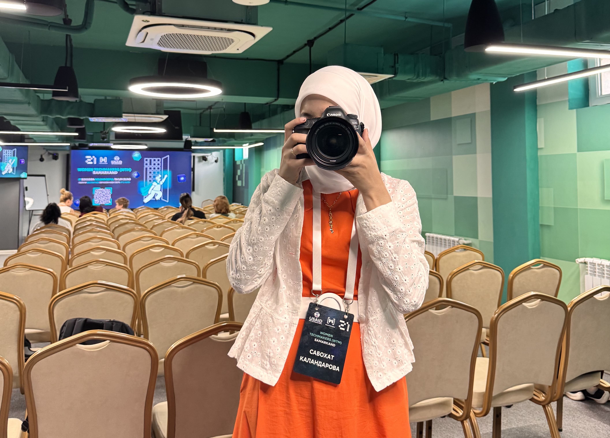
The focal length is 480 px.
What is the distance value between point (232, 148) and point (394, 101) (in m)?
13.9

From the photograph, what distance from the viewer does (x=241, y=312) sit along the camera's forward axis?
3672 millimetres

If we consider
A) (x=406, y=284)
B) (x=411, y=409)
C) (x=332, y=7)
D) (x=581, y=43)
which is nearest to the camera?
(x=406, y=284)

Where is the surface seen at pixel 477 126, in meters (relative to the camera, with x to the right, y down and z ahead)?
(2.67, -1.42, 7.49)

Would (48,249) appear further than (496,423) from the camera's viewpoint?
Yes

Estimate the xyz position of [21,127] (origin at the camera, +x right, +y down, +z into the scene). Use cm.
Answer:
(-672, -216, 1145)

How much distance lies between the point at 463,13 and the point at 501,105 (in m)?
1.40

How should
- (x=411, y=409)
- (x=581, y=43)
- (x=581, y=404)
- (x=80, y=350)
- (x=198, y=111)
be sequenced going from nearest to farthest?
(x=80, y=350) < (x=411, y=409) < (x=581, y=404) < (x=581, y=43) < (x=198, y=111)

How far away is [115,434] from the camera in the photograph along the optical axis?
6.40ft

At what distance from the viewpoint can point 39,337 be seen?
12.5ft

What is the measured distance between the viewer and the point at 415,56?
6457 mm

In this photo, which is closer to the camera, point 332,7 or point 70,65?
point 332,7

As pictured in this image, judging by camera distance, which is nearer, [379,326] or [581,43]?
[379,326]

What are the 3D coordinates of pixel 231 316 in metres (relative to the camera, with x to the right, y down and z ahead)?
(-0.54, 0.71, 3.53)

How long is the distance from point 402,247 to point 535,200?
6.11 m

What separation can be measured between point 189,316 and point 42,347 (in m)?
1.73

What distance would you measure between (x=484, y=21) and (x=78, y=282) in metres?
4.00

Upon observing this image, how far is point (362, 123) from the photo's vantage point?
110 centimetres

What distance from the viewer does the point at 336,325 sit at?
3.63 feet

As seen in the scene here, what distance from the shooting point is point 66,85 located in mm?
6398

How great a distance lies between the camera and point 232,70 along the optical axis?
898cm

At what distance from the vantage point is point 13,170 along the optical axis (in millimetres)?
14047

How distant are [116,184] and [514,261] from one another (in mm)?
16562
